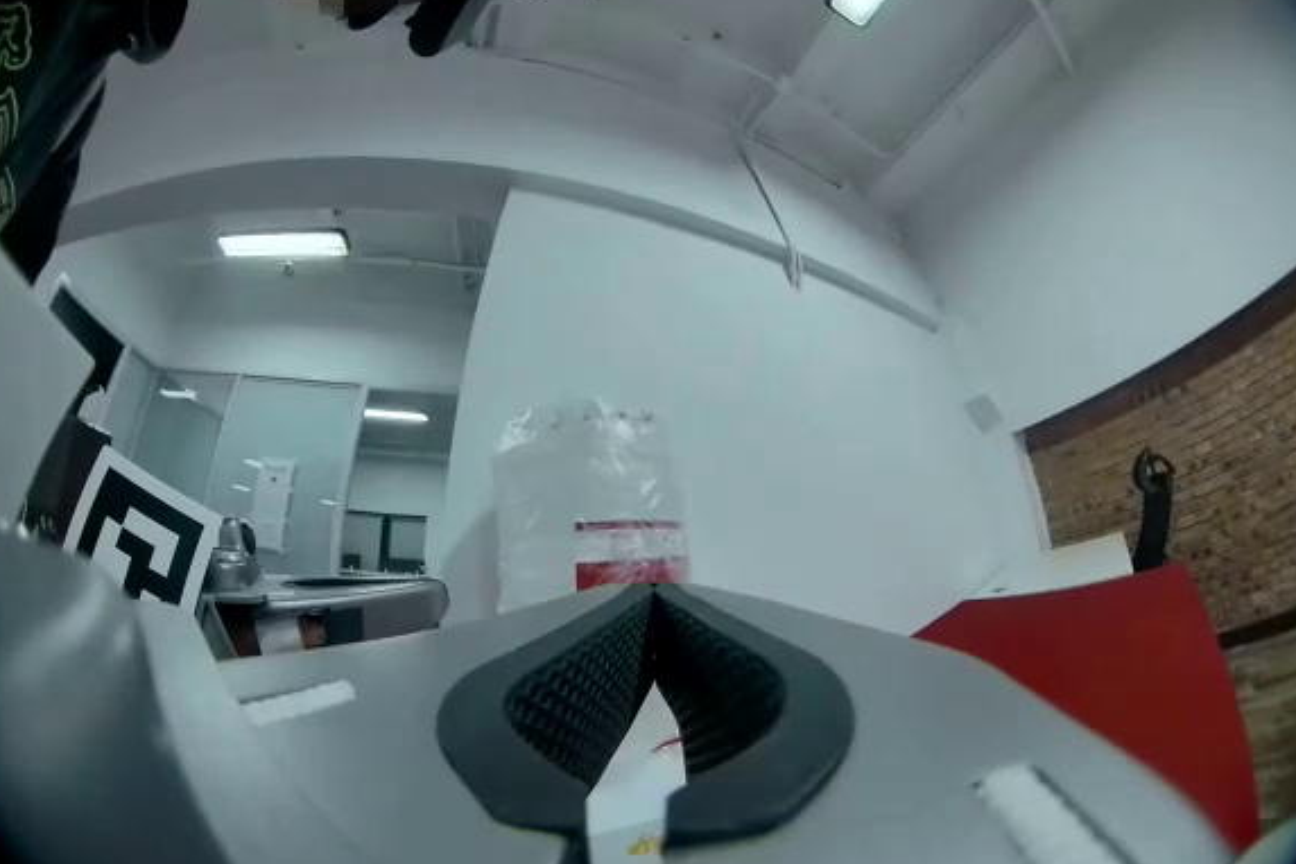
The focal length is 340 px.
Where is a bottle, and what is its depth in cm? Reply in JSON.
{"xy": [586, 505], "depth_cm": 35.9}
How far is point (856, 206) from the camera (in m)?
1.683
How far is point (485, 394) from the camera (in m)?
0.617
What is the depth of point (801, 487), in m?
0.813
